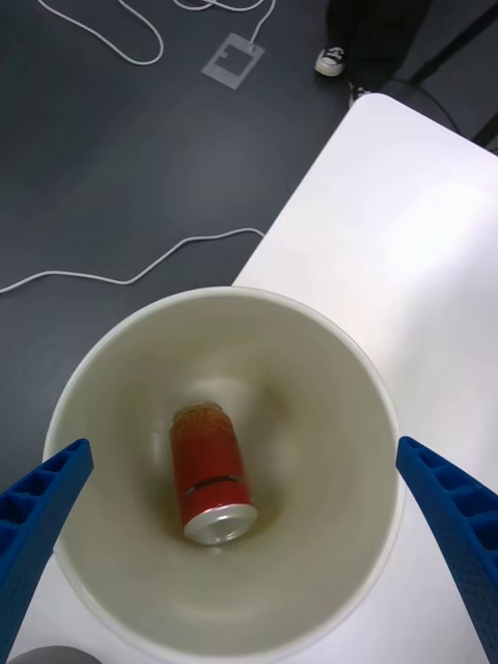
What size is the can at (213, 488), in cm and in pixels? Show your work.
Actual size ≈ 11.5 cm
Opposite edges: (196, 403), (224, 542)
Size in the image = √((224 − 196)² + (542 − 403)²) = 142 px
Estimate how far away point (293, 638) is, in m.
0.223
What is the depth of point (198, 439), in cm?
32.9
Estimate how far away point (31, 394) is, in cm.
119.4
